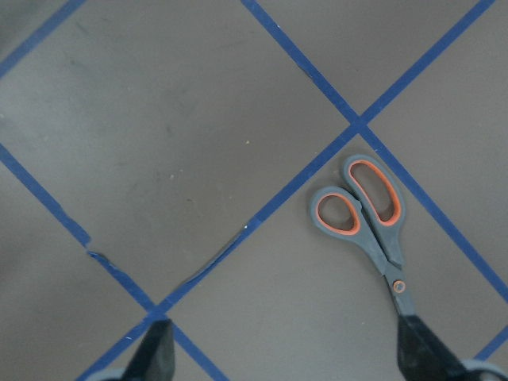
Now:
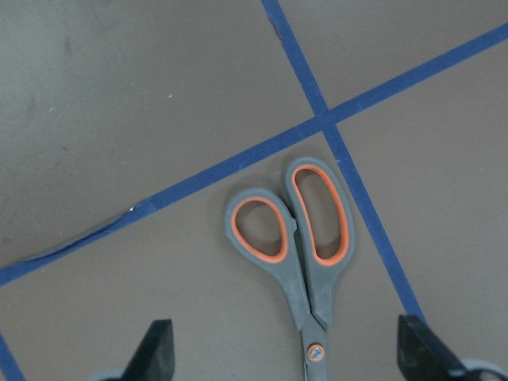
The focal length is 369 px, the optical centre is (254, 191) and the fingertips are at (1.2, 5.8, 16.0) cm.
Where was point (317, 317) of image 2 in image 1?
[393, 262]
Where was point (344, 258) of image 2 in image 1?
[400, 216]
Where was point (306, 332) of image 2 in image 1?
[388, 274]
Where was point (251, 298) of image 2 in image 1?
[343, 262]
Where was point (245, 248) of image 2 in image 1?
[331, 230]
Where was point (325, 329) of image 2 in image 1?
[400, 268]
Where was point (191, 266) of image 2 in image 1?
[296, 253]
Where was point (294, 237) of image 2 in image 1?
[361, 213]
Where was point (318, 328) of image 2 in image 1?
[396, 269]
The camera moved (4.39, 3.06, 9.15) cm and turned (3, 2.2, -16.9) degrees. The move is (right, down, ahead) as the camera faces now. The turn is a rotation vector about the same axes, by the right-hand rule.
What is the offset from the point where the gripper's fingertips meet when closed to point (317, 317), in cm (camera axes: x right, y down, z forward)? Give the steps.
In image 1: (393, 262)
Lens distortion: small
Corrected for the turn = (393, 262) rotated by (-3, -2.2, 16.9) degrees = (350, 317)
Shift in x = 350 - 317 = 33 px
Pixels from centre = 350 - 254 = 96 px
Depth = (focal length × move right - pixels from centre × move ahead) / shift = (369 × 4.39 - 96 × 9.15) / 33 = (1619.91 - 878.4) / 33 = 741.51 / 33 = 22.5 cm
Right of the camera = (x - centre x) × depth / focal length = (317 - 254) × 22.5 / 369 = 3.8 cm
Down from the camera = (y - centre y) × depth / focal length = (317 - 191) × 22.5 / 369 = 7.7 cm
Offset = (right, down, depth) - fingertips = (3.8, 7.7, 22.5) - (1.2, 5.8, 16.0) = (2.6, 1.9, 6.5) cm
Would the fingertips close on that exact spot? no
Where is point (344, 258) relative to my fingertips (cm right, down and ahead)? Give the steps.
In image 1: (400, 216)
Lens distortion: small
Corrected for the turn = (400, 216) rotated by (-3, -2.2, 16.9) degrees = (369, 274)
Shift in x = 369 - 344 = 25 px
Pixels from centre = 369 - 254 = 115 px
Depth = (focal length × move right - pixels from centre × move ahead) / shift = (369 × 4.39 - 115 × 9.15) / 25 = (1619.91 - 1052.25) / 25 = 567.66 / 25 = 22.7 cm
Right of the camera = (x - centre x) × depth / focal length = (344 - 254) × 22.7 / 369 = 5.5 cm
Down from the camera = (y - centre y) × depth / focal length = (258 - 191) × 22.7 / 369 = 4.1 cm
Offset = (right, down, depth) - fingertips = (5.5, 4.1, 22.7) - (1.2, 5.8, 16.0) = (4.3, -1.7, 6.7) cm
Would the fingertips close on that exact spot? no
